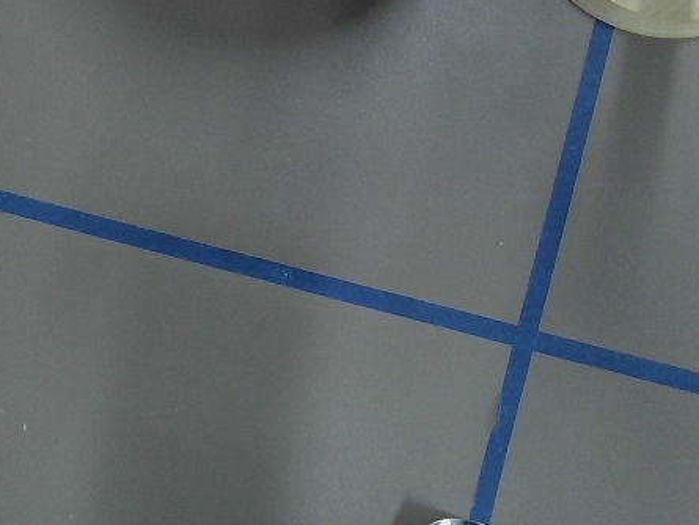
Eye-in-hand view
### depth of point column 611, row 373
~13.9 in

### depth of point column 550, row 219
~13.9 in

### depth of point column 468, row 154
~13.9 in

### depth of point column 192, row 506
~13.7 in

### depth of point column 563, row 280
~13.9 in

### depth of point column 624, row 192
~13.9 in

